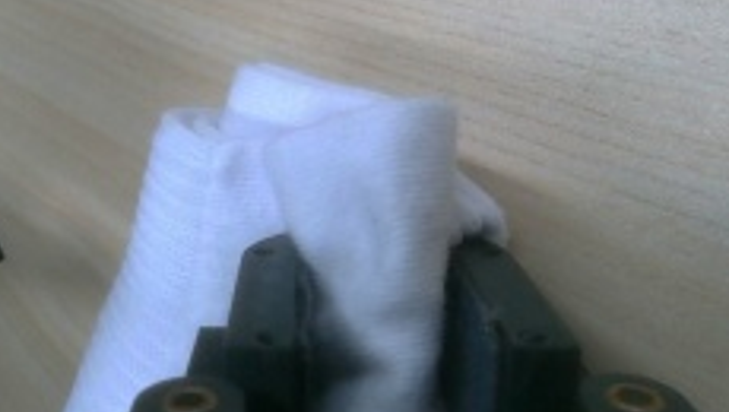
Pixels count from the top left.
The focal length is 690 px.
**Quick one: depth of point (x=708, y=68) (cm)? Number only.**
9.7

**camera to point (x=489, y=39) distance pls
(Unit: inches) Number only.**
4.5

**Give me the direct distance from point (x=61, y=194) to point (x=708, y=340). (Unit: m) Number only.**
0.155

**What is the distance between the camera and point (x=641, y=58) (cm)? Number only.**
10.2

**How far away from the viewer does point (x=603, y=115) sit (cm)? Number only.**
10.4

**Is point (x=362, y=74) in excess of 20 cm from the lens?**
no

